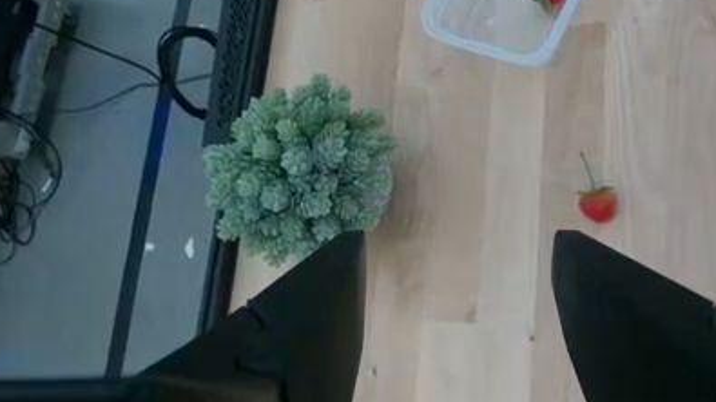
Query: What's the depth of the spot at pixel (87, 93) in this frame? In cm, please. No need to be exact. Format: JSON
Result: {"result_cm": 217}
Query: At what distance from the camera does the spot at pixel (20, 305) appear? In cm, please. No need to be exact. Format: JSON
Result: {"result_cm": 214}
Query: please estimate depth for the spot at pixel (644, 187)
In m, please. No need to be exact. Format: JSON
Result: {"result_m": 0.42}
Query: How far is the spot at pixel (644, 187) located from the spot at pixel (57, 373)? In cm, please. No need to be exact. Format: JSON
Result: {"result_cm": 203}
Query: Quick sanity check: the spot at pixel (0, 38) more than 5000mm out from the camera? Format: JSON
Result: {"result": false}
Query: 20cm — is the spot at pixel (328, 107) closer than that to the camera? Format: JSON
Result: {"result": false}
